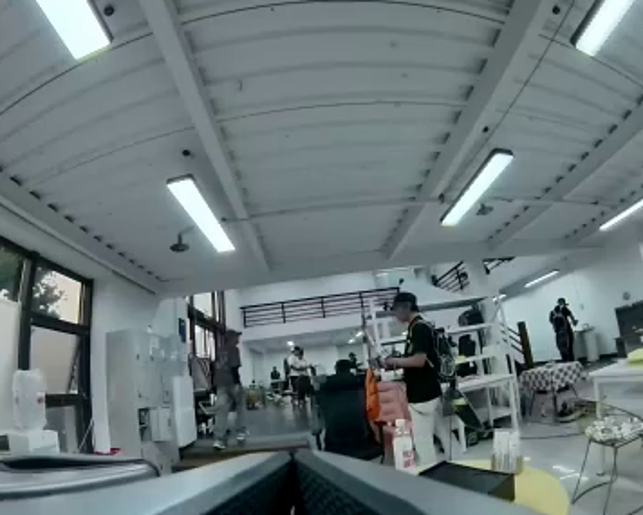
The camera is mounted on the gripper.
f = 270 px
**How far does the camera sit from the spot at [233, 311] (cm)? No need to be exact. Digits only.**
479

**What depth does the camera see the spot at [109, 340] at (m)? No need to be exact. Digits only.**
2.58

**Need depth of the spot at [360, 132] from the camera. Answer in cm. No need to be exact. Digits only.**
223

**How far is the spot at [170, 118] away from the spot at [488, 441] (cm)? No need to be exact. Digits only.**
434

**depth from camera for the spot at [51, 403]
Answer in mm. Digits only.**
1898

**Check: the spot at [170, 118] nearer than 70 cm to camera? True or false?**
false

